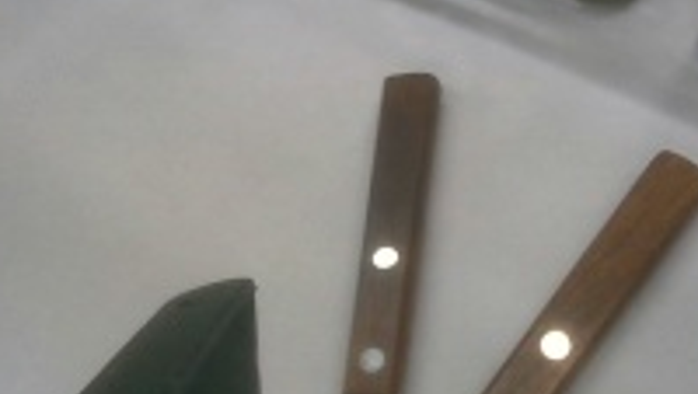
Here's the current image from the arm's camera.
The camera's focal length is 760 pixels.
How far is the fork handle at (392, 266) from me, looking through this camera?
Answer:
about 18.5 centimeters
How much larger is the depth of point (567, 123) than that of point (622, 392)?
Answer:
about 4.6 centimeters
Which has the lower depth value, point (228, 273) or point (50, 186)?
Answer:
point (228, 273)
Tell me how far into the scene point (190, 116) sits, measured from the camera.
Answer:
about 24.0 centimeters
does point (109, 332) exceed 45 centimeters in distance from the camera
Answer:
no
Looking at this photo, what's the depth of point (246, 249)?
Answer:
about 20.7 centimeters
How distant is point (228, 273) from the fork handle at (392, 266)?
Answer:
about 4.7 centimeters
